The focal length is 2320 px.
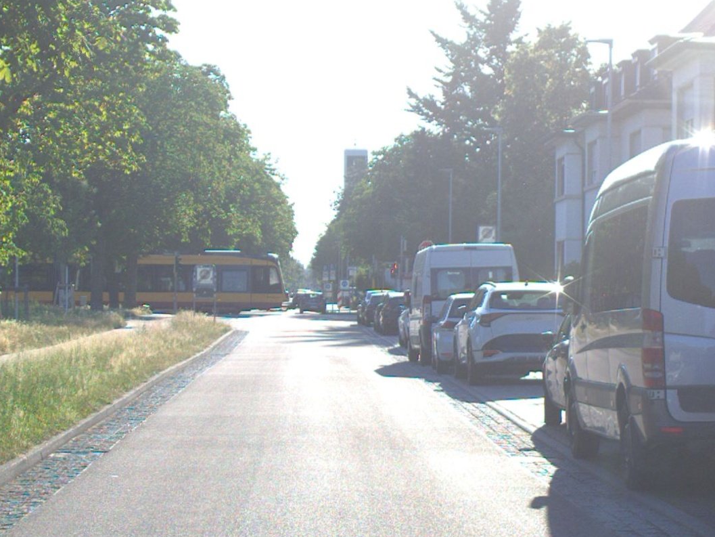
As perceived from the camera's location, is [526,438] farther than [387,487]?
Yes

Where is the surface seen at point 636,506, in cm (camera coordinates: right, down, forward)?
(201, 170, 1672)

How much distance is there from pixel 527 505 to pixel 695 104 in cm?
4124

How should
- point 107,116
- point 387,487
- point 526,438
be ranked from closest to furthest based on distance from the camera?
point 387,487 < point 526,438 < point 107,116

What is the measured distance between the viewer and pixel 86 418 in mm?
24513

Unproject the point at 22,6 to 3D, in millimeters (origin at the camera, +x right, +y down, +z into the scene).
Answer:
(-4152, -3220, 28713)

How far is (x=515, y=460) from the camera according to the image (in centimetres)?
2102

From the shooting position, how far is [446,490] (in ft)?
57.4

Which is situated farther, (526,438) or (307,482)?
(526,438)

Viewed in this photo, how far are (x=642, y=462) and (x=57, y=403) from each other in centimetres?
719

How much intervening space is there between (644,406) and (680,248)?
1845 mm

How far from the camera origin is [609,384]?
2002cm

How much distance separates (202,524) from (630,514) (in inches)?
130

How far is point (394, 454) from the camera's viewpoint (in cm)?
2143

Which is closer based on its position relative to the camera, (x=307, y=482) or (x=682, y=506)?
(x=682, y=506)

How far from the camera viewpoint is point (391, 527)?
1441cm

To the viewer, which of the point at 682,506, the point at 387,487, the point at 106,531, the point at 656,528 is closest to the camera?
the point at 106,531

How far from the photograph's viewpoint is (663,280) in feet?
55.5

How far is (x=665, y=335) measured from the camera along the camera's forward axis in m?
16.9

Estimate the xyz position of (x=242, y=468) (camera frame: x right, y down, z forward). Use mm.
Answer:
(-966, 1670, 19443)

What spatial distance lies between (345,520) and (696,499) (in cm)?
331

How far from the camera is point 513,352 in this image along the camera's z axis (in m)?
36.5

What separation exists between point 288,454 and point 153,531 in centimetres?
715
